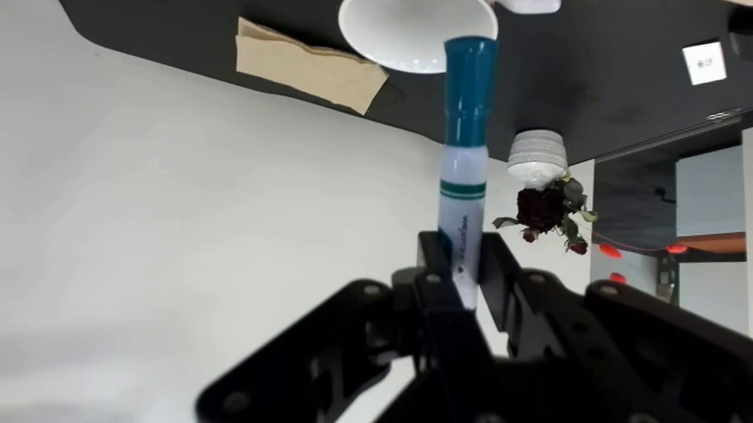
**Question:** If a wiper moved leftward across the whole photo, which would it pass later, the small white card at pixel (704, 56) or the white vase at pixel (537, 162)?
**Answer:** the white vase

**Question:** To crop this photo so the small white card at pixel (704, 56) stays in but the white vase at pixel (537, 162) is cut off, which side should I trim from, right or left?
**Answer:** left

